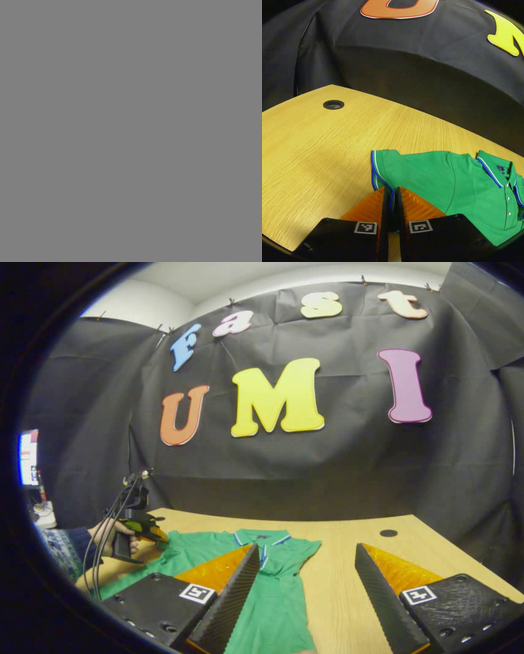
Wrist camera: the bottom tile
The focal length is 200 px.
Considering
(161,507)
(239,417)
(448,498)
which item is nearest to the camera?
(448,498)

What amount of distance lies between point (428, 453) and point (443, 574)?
1.430 ft

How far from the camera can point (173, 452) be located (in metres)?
0.844

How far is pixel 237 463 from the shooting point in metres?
0.707

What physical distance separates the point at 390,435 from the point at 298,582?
20.70 inches

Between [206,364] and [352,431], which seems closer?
[352,431]

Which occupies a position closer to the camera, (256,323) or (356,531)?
(356,531)

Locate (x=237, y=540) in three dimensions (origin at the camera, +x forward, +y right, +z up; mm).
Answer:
(509, -81, -260)

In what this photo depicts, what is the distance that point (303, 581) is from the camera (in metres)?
0.311

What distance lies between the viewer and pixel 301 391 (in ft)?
2.055

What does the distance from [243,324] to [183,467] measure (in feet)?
2.780

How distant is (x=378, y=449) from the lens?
1.705ft

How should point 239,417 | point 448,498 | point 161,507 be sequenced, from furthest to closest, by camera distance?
point 161,507, point 239,417, point 448,498

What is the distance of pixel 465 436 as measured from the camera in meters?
0.367

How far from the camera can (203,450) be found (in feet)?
2.541

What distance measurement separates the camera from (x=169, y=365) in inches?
37.50

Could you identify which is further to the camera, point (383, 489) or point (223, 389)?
point (223, 389)

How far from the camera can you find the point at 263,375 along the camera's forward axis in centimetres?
69.9

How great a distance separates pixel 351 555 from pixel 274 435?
476 millimetres

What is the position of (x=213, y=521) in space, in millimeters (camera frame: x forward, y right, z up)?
(715, -197, -274)

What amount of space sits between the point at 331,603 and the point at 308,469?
1.471 ft

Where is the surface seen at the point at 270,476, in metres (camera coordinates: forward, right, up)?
(0.655, 0.028, -0.070)

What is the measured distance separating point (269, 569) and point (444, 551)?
0.410 meters
